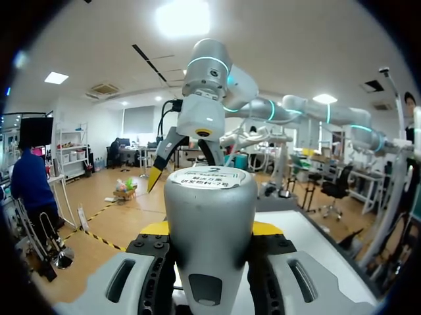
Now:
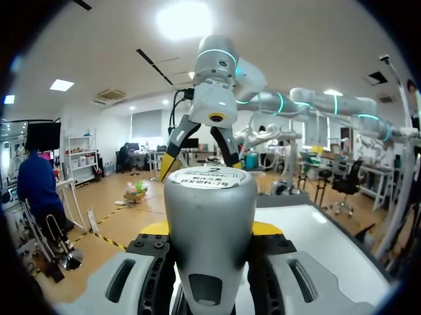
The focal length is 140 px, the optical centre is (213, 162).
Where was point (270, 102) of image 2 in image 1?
[261, 110]
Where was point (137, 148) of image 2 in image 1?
[128, 144]
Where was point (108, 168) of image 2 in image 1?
[99, 163]
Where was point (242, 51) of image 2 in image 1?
[238, 51]
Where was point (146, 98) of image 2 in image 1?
[139, 93]
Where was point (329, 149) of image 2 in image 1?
[320, 152]
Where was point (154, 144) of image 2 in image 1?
[144, 140]
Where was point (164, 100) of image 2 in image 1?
[157, 96]
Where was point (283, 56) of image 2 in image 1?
[279, 58]
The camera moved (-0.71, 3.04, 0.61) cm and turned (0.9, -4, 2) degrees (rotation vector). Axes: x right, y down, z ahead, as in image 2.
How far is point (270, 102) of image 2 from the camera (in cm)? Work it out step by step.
Same point in image 1: (261, 110)
Lens distortion: too large to triangulate
Estimated depth ≈ 44.8 cm
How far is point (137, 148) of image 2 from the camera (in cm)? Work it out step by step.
Same point in image 1: (128, 144)
Lens distortion: too large to triangulate
Estimated depth ≈ 484.8 cm
